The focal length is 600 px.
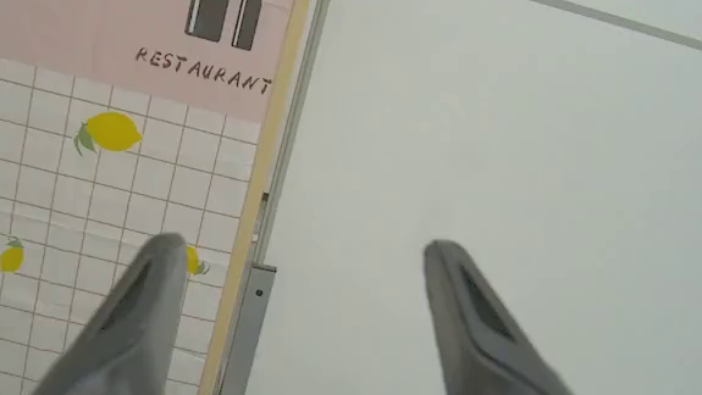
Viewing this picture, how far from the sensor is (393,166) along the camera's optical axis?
99.9cm

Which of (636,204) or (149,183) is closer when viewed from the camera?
(149,183)

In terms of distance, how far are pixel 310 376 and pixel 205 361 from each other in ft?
0.89

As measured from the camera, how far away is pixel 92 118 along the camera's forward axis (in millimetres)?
760

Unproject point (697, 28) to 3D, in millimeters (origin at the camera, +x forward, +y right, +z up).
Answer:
(994, 539, 265)

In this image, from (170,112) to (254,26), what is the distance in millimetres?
157

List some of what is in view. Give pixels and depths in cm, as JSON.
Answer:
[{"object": "white partition", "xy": [602, 187], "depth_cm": 104.3}]

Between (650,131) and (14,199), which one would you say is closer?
(14,199)

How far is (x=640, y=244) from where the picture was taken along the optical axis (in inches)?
42.16

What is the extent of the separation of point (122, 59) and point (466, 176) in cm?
56.9

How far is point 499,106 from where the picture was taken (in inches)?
39.20

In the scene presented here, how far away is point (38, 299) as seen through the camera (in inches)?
31.53

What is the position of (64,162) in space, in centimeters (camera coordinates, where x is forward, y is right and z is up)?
(76.7, -38.4, 4.7)

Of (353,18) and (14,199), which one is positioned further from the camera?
(353,18)

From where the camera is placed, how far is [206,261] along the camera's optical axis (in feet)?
2.67

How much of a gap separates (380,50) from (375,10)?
0.202 feet

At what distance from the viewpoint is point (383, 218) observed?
3.333 ft

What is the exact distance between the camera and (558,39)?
98.2 cm
